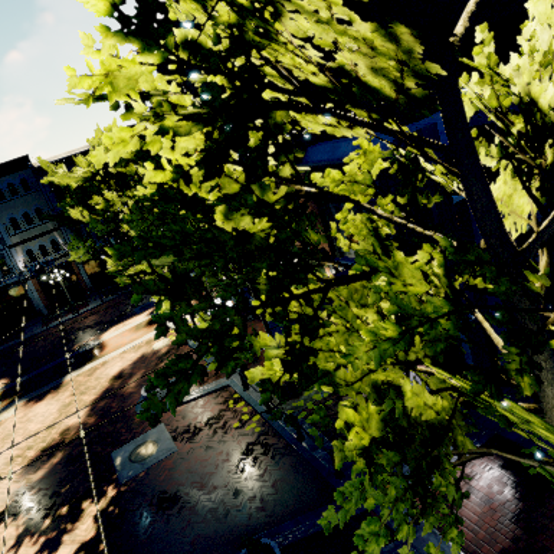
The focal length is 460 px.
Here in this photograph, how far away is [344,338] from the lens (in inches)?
220

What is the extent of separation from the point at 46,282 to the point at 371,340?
39069mm

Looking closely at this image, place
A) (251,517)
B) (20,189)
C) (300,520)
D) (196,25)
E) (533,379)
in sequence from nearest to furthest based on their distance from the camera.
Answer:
(196,25) → (533,379) → (300,520) → (251,517) → (20,189)

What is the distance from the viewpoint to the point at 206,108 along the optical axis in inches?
178

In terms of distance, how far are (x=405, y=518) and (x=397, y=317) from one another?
37.8 feet

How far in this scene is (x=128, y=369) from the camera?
75.2ft

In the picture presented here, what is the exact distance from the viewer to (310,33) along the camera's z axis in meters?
3.58

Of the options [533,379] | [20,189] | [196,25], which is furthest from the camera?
[20,189]

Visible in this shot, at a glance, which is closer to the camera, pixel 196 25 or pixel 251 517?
pixel 196 25

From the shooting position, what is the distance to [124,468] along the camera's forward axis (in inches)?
618

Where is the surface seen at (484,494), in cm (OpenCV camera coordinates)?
(461, 485, 1063)

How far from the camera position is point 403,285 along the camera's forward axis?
13.4 ft

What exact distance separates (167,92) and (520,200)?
499 centimetres

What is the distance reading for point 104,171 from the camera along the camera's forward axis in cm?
2329

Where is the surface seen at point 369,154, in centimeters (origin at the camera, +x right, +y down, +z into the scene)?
(152, -205, 768)

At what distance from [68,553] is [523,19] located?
16994 mm

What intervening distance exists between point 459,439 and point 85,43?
552cm

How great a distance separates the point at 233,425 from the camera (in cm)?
1600

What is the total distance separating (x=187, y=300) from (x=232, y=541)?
33.1ft

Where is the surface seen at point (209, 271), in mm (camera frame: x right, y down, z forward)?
(-1963, -173, 13080)

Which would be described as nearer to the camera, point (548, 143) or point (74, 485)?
point (548, 143)

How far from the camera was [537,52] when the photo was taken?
6328 millimetres

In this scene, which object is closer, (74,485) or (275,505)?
(275,505)
